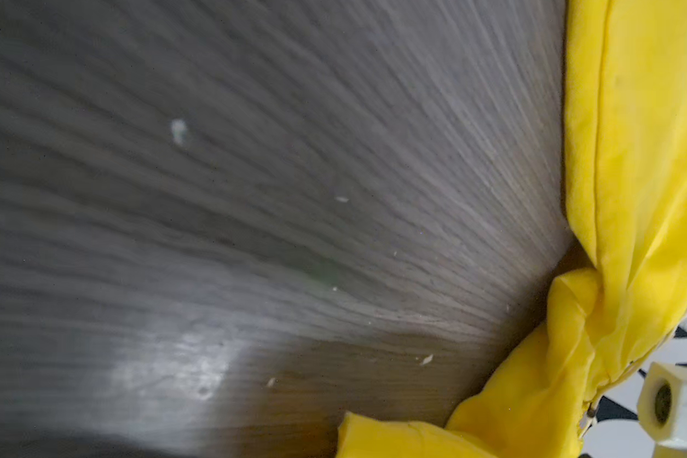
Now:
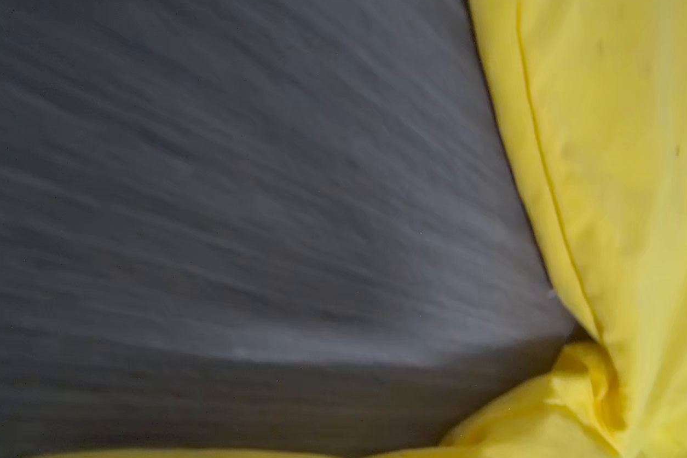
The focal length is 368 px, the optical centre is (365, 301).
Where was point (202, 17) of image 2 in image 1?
out of view
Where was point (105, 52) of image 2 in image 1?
out of view
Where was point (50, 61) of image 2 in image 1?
out of view
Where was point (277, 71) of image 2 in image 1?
out of view
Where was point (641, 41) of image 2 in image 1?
out of view
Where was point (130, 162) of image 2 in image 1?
out of view
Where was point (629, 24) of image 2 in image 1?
out of view
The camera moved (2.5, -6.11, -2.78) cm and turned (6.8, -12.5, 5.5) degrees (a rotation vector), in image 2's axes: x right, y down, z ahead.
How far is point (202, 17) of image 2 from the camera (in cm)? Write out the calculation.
Match in image 1: out of view, so can't triangulate
Estimated depth ≈ 7.0 cm
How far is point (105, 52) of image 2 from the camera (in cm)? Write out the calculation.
Match in image 1: out of view, so can't triangulate
Estimated depth ≈ 6.4 cm
